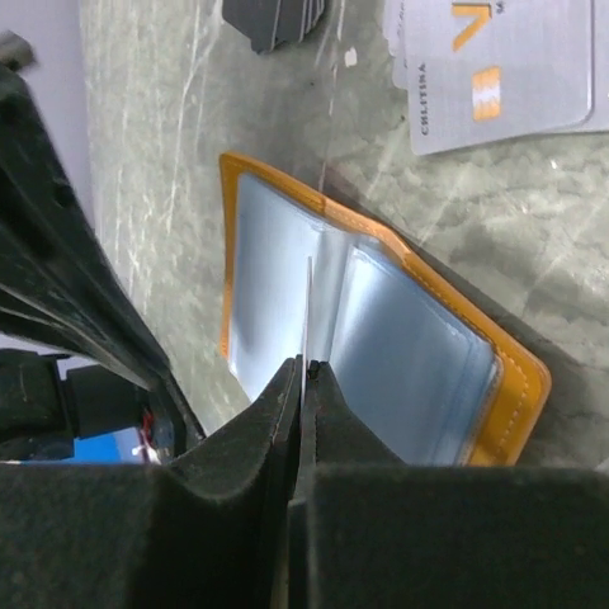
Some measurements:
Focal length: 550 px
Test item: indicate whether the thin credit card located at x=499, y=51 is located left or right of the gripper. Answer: Hmm, right.
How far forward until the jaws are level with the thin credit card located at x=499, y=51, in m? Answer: Around 0.041m forward.
